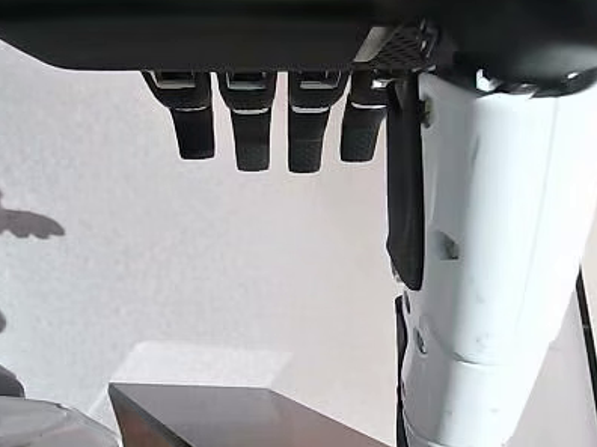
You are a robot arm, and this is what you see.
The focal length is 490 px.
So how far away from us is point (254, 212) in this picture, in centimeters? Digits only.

85.8

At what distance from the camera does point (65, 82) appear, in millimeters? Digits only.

660

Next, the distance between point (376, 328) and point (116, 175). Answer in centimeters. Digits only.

60.1

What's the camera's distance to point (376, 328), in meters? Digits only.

1.018

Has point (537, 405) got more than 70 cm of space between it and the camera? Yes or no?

Yes

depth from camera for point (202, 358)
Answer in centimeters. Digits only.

74.2

